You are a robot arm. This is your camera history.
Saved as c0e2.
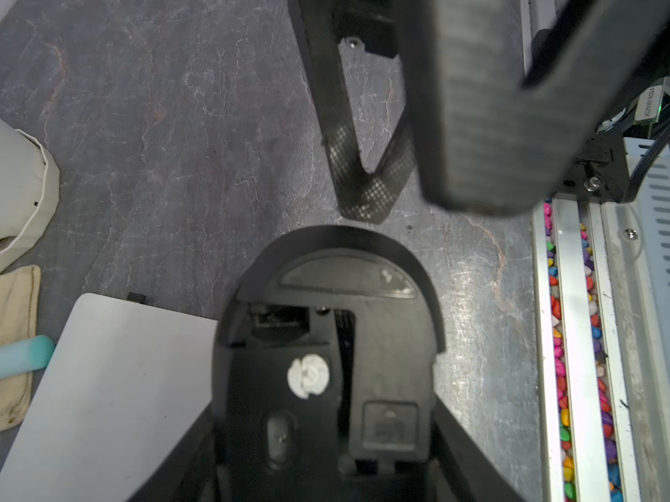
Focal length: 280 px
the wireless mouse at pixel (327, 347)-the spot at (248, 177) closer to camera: wireless mouse at pixel (327, 347)
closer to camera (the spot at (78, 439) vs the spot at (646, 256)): spot at (78, 439)
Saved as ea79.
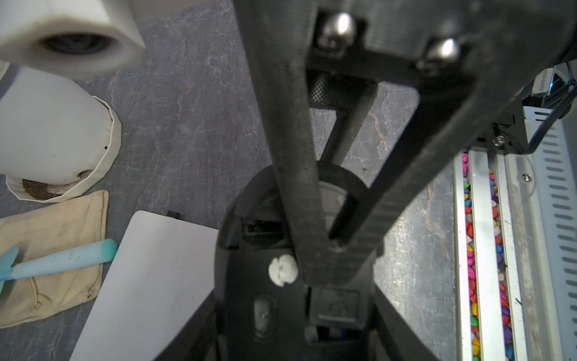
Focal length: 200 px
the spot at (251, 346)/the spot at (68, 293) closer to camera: spot at (251, 346)
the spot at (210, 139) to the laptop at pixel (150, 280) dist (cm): 18.3
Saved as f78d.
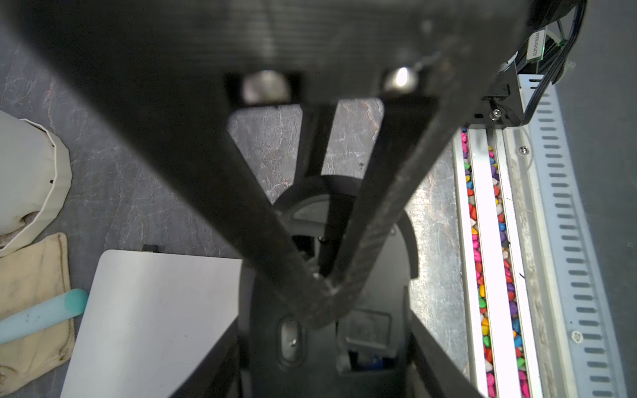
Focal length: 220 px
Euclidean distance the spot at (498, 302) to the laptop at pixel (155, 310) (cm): 35.1
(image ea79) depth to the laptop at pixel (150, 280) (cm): 23.5
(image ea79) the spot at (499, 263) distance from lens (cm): 22.5
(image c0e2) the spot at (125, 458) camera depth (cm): 20.3
